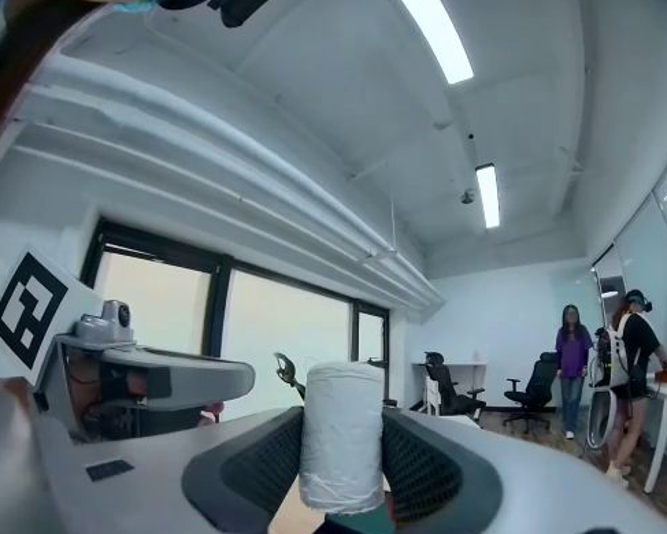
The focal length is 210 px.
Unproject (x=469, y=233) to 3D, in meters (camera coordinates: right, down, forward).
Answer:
(2.637, -0.741, 3.600)

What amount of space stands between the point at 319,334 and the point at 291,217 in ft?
4.181

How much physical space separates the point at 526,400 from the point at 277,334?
10.768 feet

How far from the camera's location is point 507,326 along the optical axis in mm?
2695

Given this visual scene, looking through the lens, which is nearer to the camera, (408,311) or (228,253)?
(228,253)

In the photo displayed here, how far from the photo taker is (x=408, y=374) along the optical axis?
292.5cm

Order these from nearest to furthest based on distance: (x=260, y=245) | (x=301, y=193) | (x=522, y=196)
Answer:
(x=301, y=193), (x=260, y=245), (x=522, y=196)

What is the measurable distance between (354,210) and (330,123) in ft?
3.148

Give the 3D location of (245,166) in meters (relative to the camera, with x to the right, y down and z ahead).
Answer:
(-0.462, -0.544, 1.029)

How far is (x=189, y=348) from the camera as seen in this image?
115.2 cm

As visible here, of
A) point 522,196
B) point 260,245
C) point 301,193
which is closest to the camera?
point 301,193

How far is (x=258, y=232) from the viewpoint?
144.5 centimetres

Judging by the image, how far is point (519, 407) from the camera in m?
2.059

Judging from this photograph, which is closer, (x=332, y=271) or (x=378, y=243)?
(x=378, y=243)

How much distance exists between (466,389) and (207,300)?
396.3 centimetres

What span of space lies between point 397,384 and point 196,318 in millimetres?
2884

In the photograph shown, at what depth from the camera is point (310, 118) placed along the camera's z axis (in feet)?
6.334

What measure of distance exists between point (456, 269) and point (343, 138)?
3076mm

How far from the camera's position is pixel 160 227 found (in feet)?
3.605

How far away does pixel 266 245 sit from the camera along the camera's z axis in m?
1.502

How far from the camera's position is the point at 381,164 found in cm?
226.5

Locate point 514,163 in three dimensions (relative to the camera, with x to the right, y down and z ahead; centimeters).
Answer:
(236.6, -150.5, 211.0)
